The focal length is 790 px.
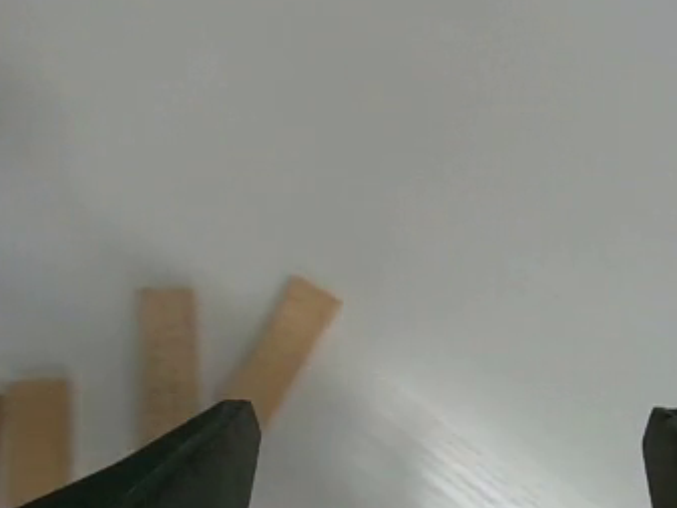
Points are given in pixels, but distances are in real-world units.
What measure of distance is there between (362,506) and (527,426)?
0.292ft

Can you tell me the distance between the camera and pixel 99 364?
38.7cm

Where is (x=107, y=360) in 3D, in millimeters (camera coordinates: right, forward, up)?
(-107, 387, -51)

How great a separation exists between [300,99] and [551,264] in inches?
6.02

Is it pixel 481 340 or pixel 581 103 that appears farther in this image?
pixel 581 103

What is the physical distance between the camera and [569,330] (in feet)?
1.273

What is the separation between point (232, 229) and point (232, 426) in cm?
26.8

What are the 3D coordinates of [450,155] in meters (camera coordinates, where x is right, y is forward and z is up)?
(0.059, 0.409, 0.050)

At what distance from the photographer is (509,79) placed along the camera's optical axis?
1.372 ft

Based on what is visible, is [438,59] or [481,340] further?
[438,59]

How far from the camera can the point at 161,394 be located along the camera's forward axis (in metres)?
0.374

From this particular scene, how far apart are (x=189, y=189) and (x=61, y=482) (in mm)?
148

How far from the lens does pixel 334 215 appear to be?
402 millimetres

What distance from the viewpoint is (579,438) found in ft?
1.233

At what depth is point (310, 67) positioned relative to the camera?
419mm

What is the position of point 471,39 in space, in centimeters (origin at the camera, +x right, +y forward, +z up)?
(7.1, 42.3, 11.4)

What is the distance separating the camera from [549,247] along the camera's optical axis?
15.66 inches

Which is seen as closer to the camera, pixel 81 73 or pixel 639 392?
pixel 639 392

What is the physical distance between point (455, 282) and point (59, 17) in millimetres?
237

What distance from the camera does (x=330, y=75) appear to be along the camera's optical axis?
16.48 inches

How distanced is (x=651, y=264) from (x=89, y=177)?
0.935 ft
